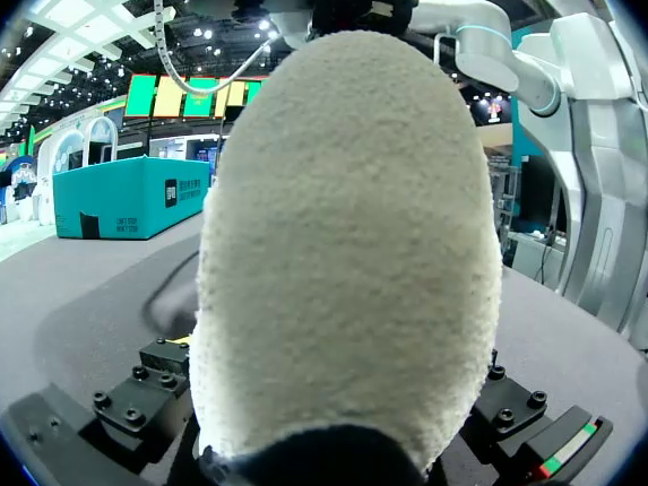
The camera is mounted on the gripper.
depth at point x=155, y=144 - 3.93 m
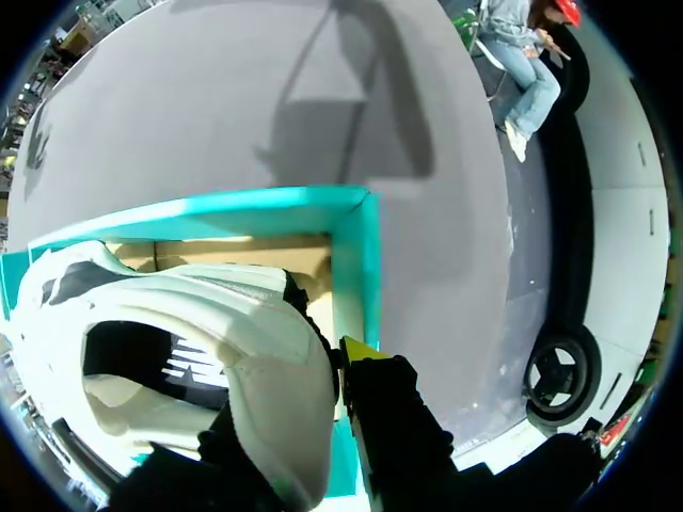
depth at point x=290, y=190 - 0.10 m
